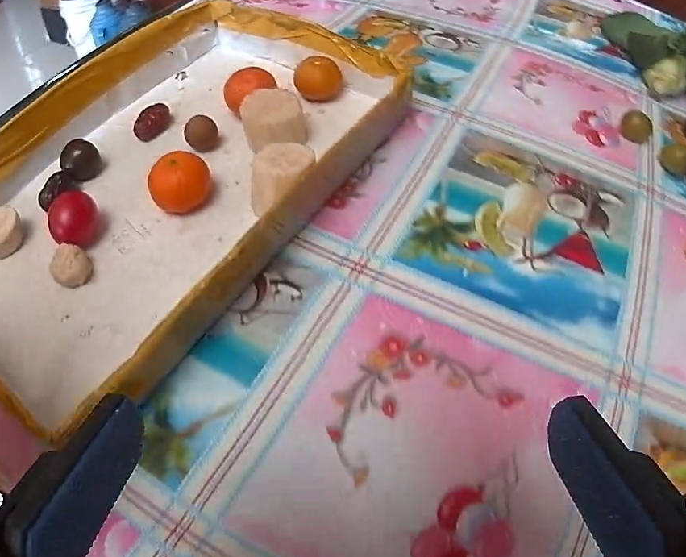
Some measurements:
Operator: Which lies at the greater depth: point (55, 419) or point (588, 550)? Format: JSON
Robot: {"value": "point (55, 419)"}
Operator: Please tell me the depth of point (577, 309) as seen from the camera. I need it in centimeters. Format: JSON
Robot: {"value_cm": 23.2}
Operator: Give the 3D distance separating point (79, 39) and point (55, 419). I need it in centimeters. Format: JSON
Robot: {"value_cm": 192.7}
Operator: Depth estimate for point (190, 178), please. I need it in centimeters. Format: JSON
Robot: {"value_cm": 24.8}
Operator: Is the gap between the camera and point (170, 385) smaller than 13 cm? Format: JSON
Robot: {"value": false}
